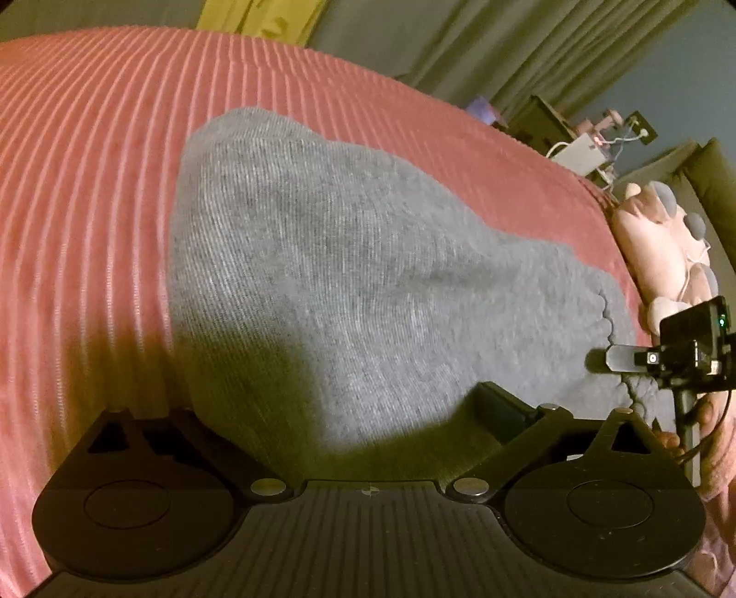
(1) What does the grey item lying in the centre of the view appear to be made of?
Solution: It appears to be made of a soft knitted fabric.
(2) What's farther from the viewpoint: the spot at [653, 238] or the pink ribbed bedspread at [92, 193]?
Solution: spot at [653, 238]
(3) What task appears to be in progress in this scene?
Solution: Handling or folding a grey garment
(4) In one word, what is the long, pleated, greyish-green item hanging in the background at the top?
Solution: Curtain
